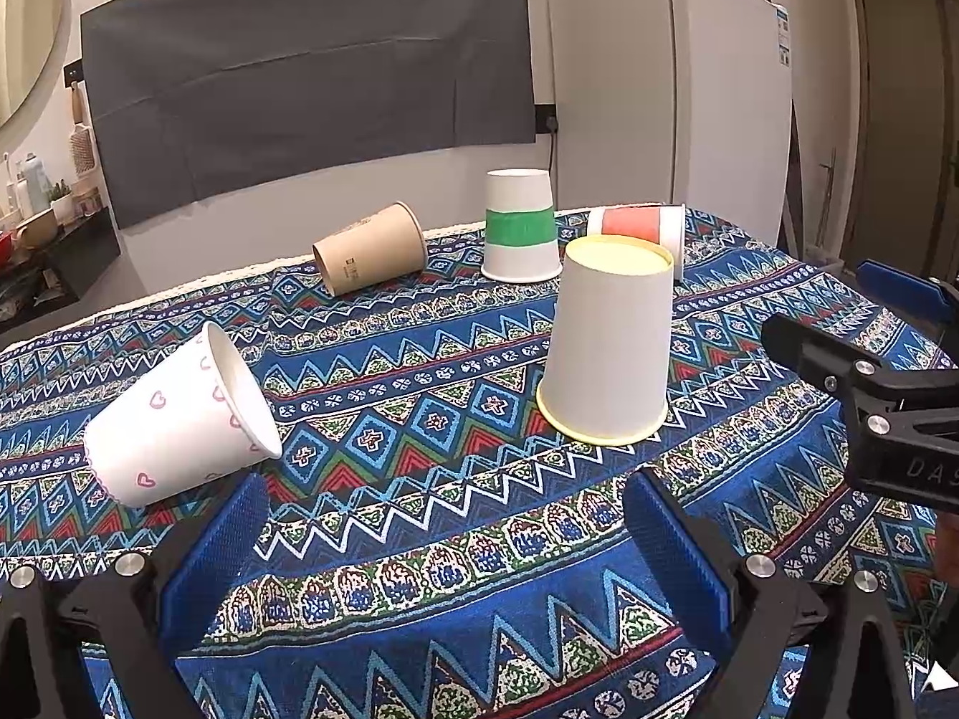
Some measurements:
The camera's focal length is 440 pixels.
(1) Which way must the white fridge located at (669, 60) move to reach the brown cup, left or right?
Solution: left
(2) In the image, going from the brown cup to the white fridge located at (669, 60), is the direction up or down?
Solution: up
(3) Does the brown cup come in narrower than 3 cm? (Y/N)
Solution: N
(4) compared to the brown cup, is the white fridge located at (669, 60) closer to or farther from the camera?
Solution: farther
